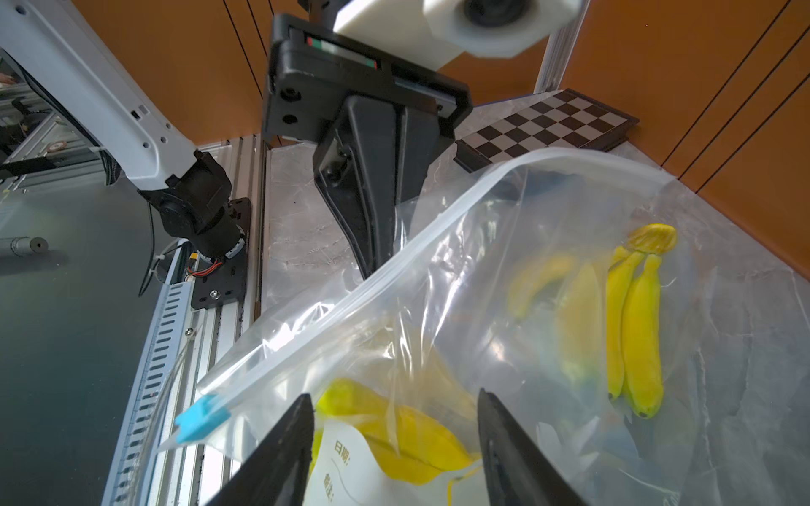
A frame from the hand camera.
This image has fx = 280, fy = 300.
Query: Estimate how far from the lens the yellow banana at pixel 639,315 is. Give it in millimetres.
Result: 322 millimetres
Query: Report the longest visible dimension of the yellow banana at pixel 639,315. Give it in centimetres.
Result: 14.7 centimetres
